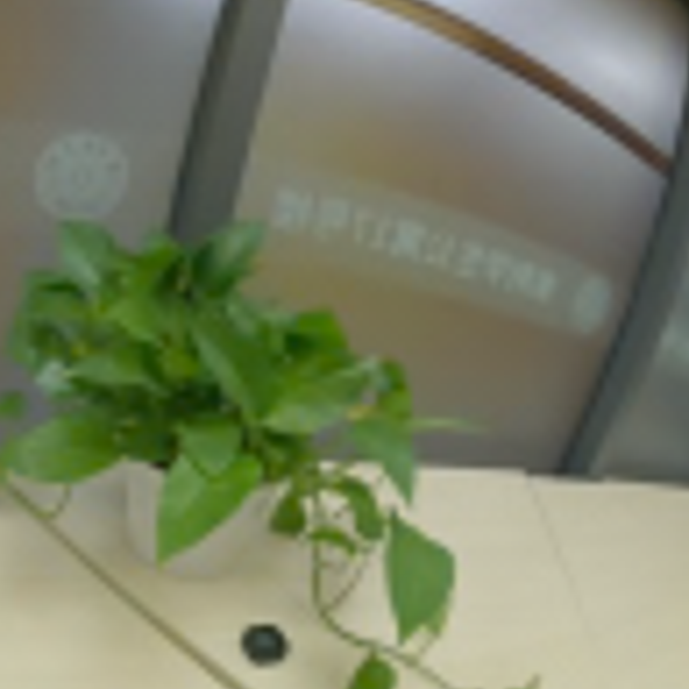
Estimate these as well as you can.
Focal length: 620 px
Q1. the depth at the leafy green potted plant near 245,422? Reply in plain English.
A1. Looks like 53.4 cm.

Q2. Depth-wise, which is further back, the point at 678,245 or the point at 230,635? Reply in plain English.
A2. The point at 678,245 is farther.

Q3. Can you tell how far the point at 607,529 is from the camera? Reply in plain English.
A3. Its depth is about 112.4 cm.

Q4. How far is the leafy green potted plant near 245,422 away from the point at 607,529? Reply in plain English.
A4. Somewhere around 89.6 cm.

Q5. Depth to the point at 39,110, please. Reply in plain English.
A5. Its depth is about 68.7 cm.

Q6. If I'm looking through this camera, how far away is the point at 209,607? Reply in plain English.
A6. Roughly 58.3 cm.

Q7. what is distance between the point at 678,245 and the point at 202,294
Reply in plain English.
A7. Close to 110.8 cm.

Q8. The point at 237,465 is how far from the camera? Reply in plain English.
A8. It's about 46.6 cm away.

